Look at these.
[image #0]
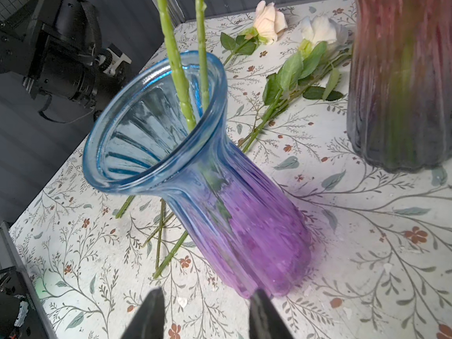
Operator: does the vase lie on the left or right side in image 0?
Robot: right
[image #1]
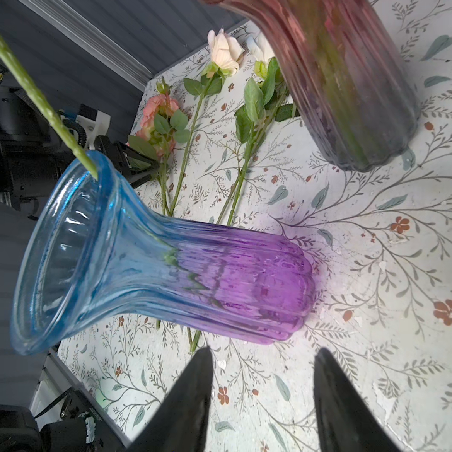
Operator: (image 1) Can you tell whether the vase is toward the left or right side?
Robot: left
